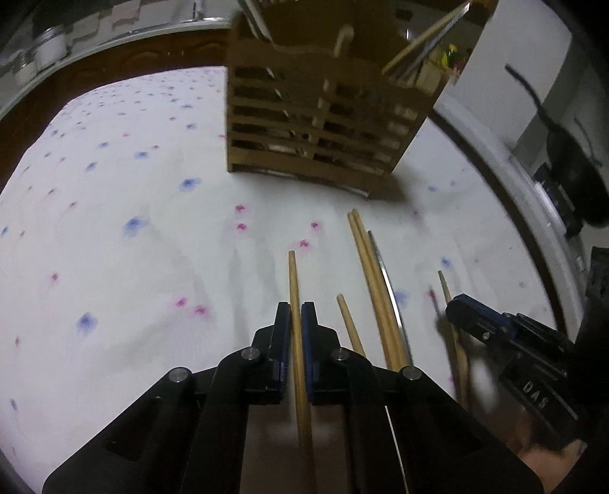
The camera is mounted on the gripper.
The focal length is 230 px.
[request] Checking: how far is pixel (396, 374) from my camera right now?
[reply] 69 mm
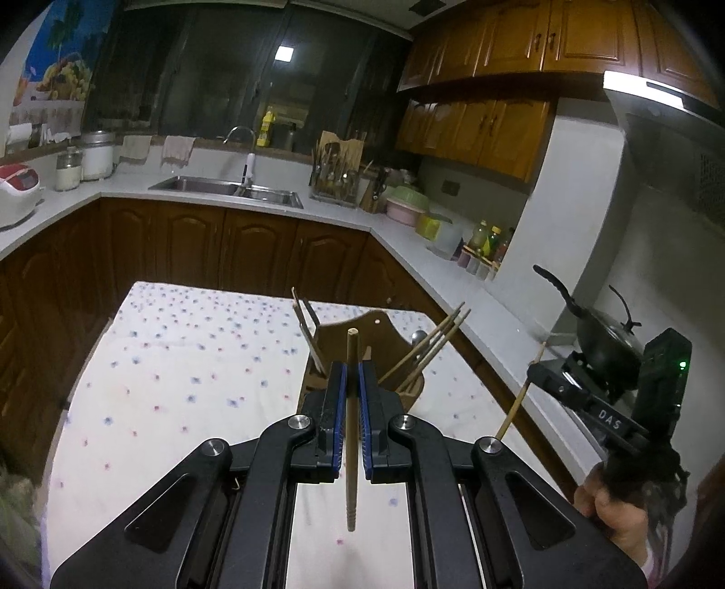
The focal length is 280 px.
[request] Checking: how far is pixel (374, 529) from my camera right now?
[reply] 252 mm
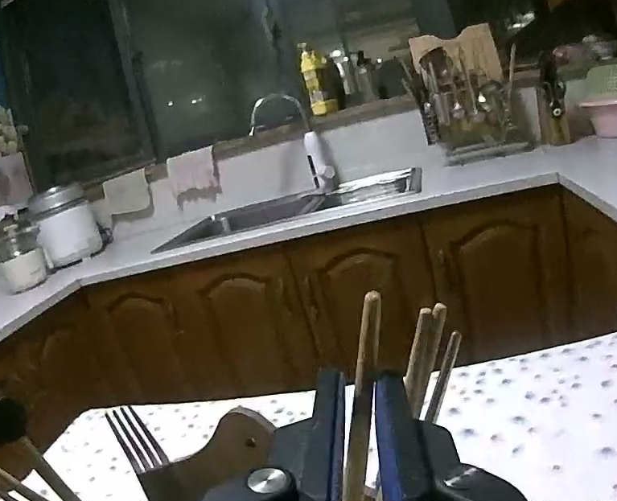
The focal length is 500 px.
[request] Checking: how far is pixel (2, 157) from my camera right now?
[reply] 1954 mm
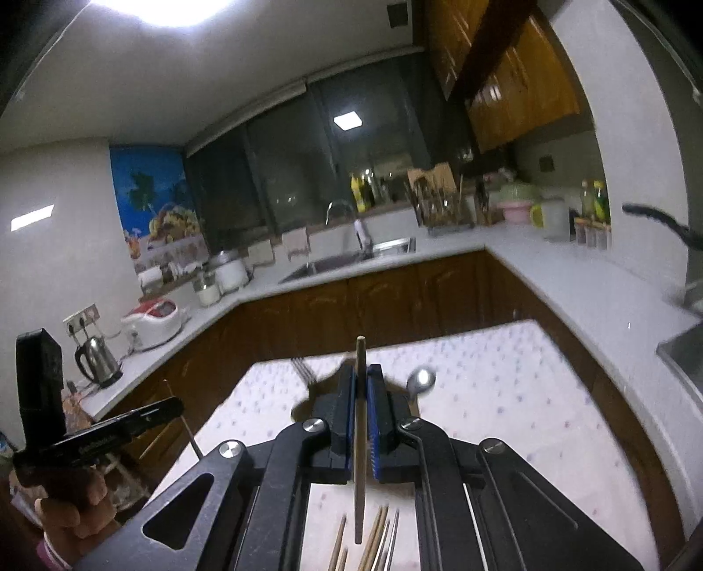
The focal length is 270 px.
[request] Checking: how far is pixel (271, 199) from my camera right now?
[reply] 1997 mm
